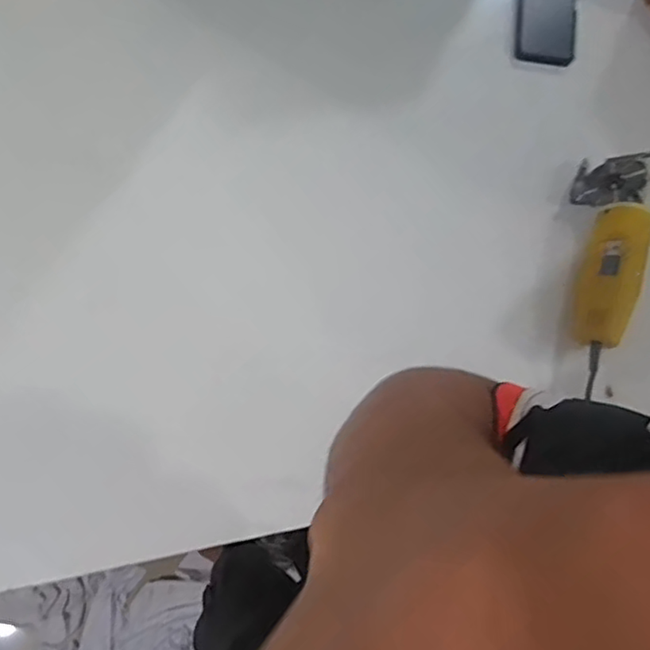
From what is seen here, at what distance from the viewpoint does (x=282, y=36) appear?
84.1 centimetres

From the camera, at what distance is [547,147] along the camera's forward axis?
0.785 metres

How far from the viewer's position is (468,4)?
2.702ft

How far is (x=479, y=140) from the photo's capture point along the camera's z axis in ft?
2.722

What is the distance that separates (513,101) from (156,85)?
1.698ft

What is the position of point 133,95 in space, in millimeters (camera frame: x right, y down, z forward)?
(-302, -357, 858)

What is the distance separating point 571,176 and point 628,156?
64 millimetres

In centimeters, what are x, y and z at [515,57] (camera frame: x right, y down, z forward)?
(25.2, -36.6, 81.7)

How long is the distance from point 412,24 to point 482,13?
95mm

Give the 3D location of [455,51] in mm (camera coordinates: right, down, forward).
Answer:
(176, -386, 831)

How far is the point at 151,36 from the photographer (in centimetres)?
81.6

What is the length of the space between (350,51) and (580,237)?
417 millimetres

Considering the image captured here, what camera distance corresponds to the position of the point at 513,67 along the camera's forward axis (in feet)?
2.665

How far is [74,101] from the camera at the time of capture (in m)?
0.836

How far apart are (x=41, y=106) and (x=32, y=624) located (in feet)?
3.647

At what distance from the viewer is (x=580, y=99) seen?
80.5 centimetres

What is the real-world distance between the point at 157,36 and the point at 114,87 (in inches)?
3.91

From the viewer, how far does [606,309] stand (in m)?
0.719
